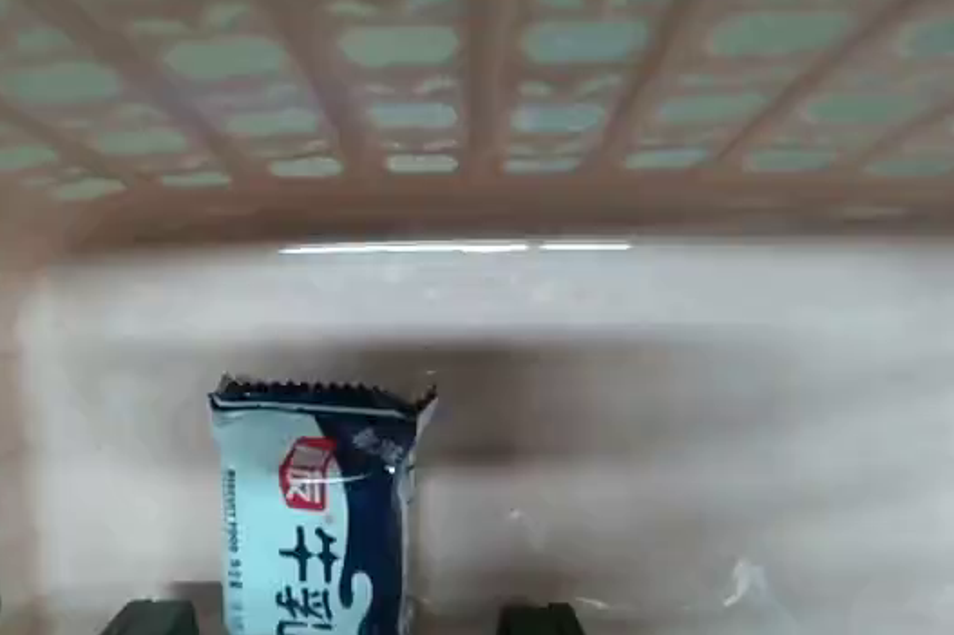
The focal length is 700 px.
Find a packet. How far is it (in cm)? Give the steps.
Pixel: (315, 456)
Edge pixels: (224, 584), (405, 591)
Apparent size = √((405 − 224)² + (591 − 584)²) = 181 px
True size ≈ 3.9 cm
Depth = focal length × true size ÷ apparent size = 700 × 3.9 ÷ 181 = 15.1 cm
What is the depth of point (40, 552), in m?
0.17
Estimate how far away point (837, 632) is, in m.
0.16
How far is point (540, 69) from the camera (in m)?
0.09
